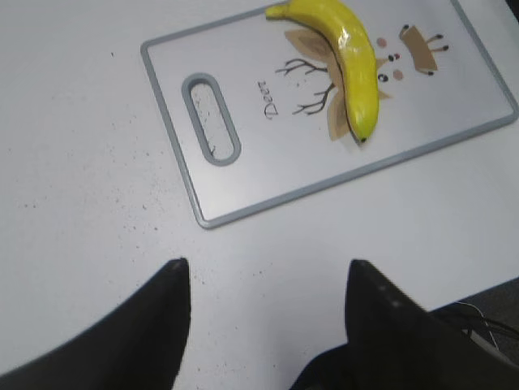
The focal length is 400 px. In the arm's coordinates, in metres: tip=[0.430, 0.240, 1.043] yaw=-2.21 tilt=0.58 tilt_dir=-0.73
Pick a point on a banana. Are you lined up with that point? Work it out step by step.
Banana: pixel (328, 16)
Spot straight below the gripper: (247, 276)
Error right in the picture ≈ 0.074 m
Error up in the picture ≈ 0.249 m
Picture right, in the arm's axes = (cos(yaw), sin(yaw)) = (cos(-2.21), sin(-2.21)) = (-0.597, -0.803)
Picture up, in the arm's axes = (-sin(yaw), cos(yaw)) = (0.803, -0.597)
Move = error right × picture right + error up × picture up = 0.074 × (-0.597, -0.803) + 0.249 × (0.803, -0.597) = (0.156, -0.208) m
Goal = tip + move = (0.430, 0.240) + (0.156, -0.208) = (0.586, 0.032) m
Distance to move = √(0.156² + (-0.208)²) = 0.260 m
Lined up (within 0.02 m)? 0.260 ≥ 0.02, so no
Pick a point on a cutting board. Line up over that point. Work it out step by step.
Cutting board: pixel (249, 97)
Spot straight below the gripper: (247, 276)
Error right in the picture ≈ -0.002 m
Error up in the picture ≈ 0.178 m
Picture right, in the arm's axes = (cos(yaw), sin(yaw)) = (cos(-2.21), sin(-2.21)) = (-0.597, -0.803)
Picture up, in the arm's axes = (-sin(yaw), cos(yaw)) = (0.803, -0.597)
Move = error right × picture right + error up × picture up = -0.002 × (-0.597, -0.803) + 0.178 × (0.803, -0.597) = (0.144, -0.105) m
Goal = tip + move = (0.430, 0.240) + (0.144, -0.105) = (0.574, 0.135) m
Distance to move = √(0.144² + (-0.105)²) = 0.178 m
Lined up before moving (within 0.02 m)? 0.178 ≥ 0.02, so no
